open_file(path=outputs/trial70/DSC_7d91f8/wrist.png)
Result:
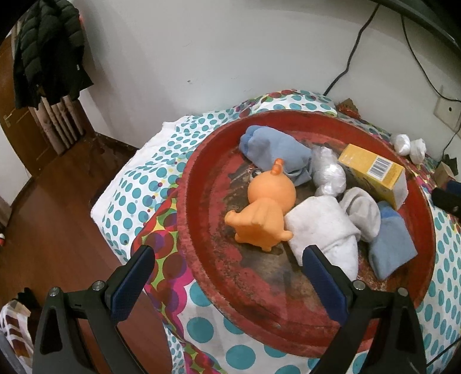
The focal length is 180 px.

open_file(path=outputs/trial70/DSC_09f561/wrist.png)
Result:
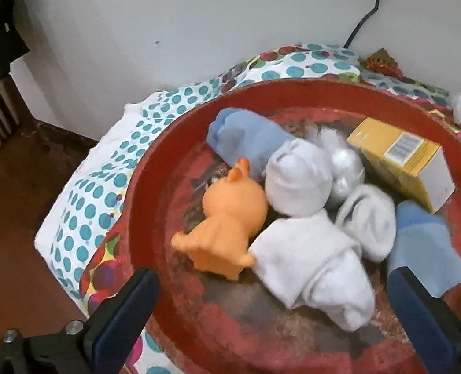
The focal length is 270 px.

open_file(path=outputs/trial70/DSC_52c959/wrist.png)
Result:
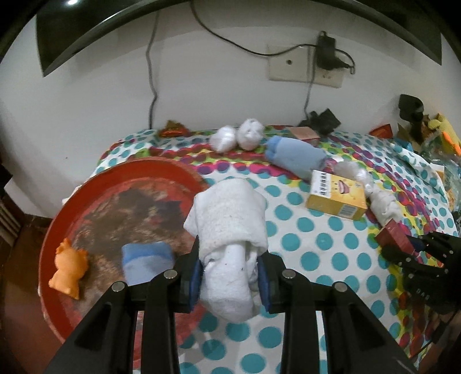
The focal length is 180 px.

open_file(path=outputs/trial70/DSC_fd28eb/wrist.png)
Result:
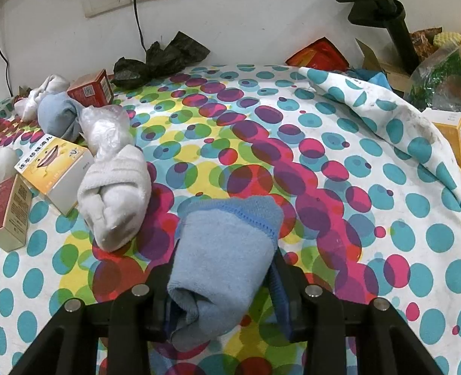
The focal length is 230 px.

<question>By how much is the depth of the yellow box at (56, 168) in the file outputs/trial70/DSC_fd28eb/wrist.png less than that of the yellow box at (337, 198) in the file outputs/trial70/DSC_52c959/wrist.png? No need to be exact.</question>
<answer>0.06 m</answer>
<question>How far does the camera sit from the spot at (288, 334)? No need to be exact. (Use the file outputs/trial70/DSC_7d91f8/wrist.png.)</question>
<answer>0.10 m</answer>
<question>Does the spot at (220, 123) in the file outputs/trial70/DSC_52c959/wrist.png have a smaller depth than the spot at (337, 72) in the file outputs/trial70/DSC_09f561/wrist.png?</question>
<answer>no</answer>
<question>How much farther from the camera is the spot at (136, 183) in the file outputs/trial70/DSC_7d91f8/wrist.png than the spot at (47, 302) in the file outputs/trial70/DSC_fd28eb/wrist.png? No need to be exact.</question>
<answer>0.27 m</answer>
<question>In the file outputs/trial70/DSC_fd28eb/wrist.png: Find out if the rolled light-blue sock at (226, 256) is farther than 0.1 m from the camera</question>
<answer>no</answer>
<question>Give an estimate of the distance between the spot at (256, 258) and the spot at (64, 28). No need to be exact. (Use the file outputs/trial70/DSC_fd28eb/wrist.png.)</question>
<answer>0.42 m</answer>
